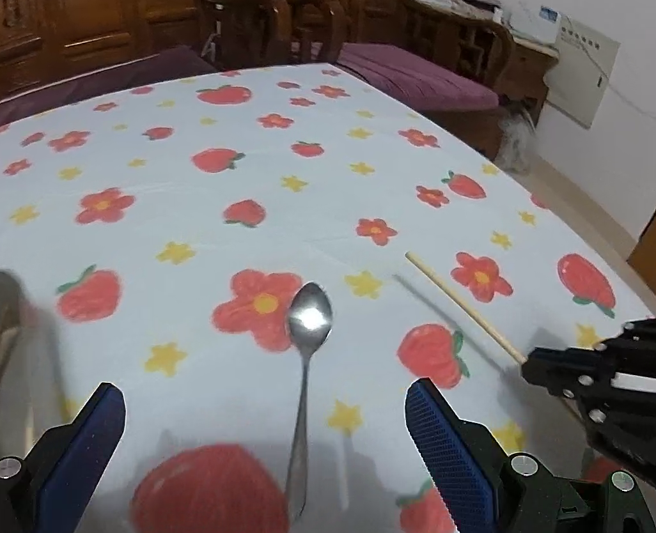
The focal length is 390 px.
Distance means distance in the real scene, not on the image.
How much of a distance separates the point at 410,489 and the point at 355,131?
0.407 meters

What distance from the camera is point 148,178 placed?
34.7 cm

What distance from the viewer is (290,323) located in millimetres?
238

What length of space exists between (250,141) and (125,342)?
27.7cm

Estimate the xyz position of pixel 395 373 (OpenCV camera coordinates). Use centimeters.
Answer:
(4.4, 6.7, 23.9)

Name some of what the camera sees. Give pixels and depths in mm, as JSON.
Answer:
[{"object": "chopstick", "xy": [460, 303], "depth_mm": 273}, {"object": "steel spoon", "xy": [306, 356], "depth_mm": 238}]

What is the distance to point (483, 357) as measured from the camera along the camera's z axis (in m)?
0.258

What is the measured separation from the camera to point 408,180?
40.8 cm

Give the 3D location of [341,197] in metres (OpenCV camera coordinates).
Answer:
(0.014, -0.064, 0.365)

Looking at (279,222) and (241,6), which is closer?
(279,222)

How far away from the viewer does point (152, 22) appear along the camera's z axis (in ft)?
3.094

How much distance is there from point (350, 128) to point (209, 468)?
421 millimetres

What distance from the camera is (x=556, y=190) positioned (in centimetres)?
160.2

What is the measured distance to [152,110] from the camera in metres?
0.462

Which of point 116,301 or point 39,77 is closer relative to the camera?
point 116,301

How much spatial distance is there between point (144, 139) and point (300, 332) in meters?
0.316

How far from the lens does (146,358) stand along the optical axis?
216 millimetres

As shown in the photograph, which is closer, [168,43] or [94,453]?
[94,453]
